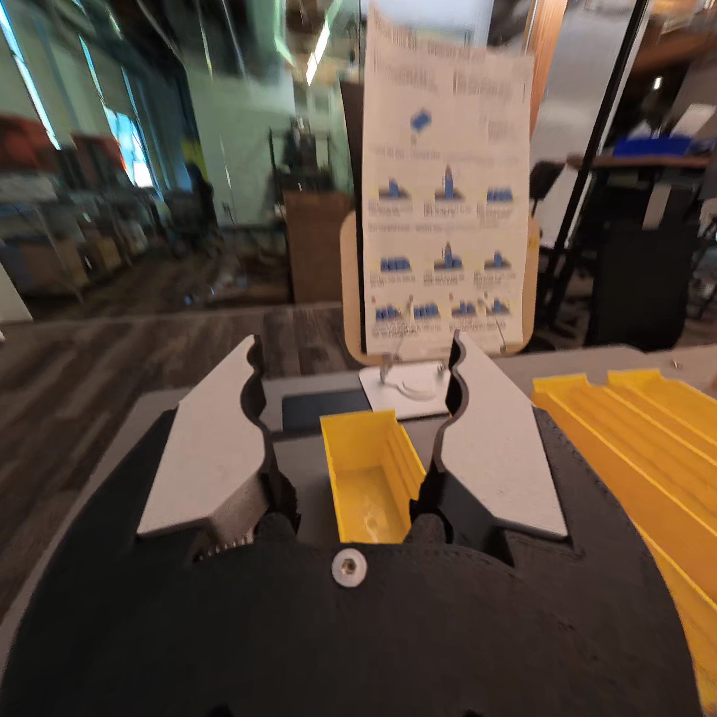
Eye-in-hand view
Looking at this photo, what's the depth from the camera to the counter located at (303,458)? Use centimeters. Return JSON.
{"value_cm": 47.4}

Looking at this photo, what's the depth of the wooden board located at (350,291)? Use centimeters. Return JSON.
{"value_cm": 45.2}

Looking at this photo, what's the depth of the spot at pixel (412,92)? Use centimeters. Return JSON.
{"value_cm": 41.9}

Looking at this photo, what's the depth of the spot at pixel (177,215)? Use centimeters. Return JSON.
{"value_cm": 432.2}

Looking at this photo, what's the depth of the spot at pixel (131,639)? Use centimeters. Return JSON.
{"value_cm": 4.3}

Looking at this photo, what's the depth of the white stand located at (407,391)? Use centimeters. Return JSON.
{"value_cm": 61.3}

